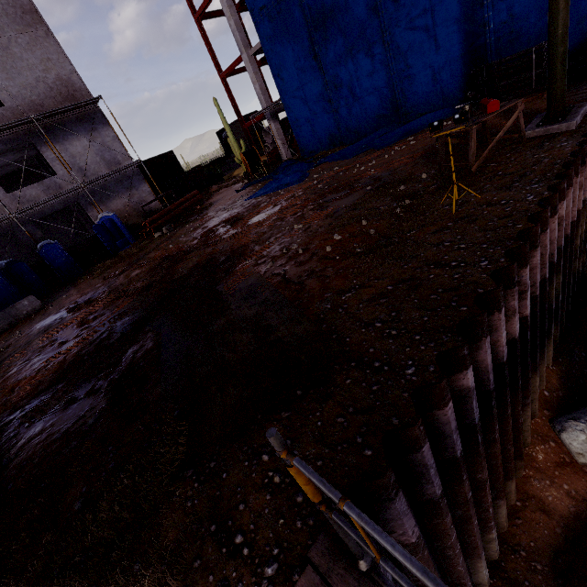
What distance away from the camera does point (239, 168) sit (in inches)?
1344

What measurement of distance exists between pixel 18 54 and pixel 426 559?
27.7 meters

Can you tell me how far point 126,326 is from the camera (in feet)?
24.0

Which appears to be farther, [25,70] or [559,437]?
[25,70]

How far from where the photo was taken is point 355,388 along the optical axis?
310 cm

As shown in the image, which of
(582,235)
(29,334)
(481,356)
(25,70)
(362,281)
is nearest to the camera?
(481,356)

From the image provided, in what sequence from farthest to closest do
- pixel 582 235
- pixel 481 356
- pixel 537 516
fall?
pixel 582 235 → pixel 537 516 → pixel 481 356

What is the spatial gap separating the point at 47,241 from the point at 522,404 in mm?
22150

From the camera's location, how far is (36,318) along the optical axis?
12242 millimetres

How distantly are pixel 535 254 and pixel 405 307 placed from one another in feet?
7.44

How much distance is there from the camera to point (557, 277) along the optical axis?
18.4 feet

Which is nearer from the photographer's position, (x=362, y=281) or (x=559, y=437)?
(x=362, y=281)

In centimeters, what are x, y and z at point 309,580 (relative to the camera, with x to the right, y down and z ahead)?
(10, 186, 191)

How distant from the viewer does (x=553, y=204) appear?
15.0 ft

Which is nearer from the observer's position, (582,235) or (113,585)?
(113,585)

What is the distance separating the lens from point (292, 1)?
15.4m

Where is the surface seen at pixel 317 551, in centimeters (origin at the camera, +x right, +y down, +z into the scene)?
(17, 177, 201)

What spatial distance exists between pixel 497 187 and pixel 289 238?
462 centimetres

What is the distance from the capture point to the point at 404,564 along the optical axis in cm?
84

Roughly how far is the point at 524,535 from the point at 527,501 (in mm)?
587

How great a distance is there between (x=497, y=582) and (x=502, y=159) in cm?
841

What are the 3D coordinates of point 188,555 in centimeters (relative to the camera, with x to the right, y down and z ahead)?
(-85, 211, 236)

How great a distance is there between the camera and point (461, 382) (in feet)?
10.4
